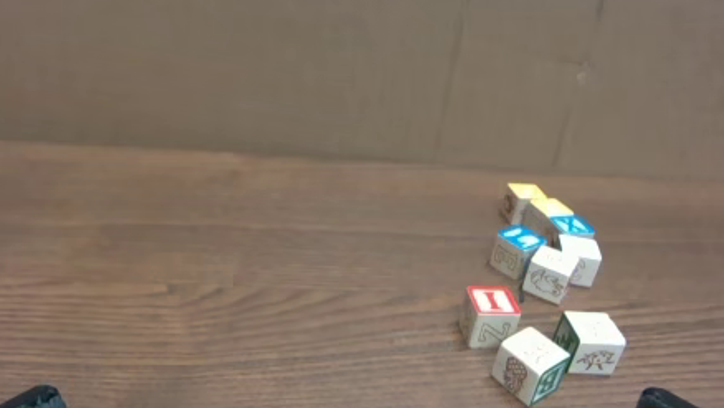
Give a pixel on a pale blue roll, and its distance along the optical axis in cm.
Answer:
The camera can't see the pale blue roll from here.
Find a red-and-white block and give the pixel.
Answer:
(491, 316)
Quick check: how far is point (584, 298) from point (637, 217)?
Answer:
18.8 centimetres
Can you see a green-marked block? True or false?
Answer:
true
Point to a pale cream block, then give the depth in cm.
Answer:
(589, 342), 33.6 centimetres
